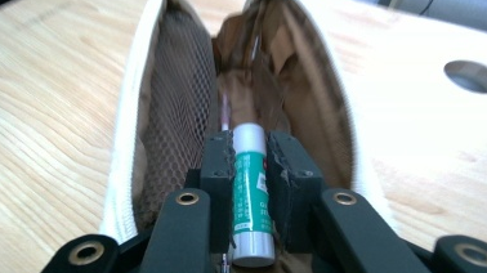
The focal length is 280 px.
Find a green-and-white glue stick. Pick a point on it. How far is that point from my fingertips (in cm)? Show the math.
Where the fingertips would meet: at (248, 153), depth ≈ 11.2 cm
Green-and-white glue stick: at (250, 191), depth ≈ 17.4 cm
Forward = object depth − fingertip depth = 17.4 − 11.2 = 6.2 cm
Right of the fingertips ≈ 0.6 cm
Down from the fingertips ≈ 2.7 cm
Total distance = √(forward² + right² + down²) = √(6.2² + 0.6² + 2.7²) = 6.8 cm
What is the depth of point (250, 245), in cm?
15.5
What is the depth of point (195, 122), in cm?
16.0
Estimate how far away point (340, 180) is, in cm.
9.8
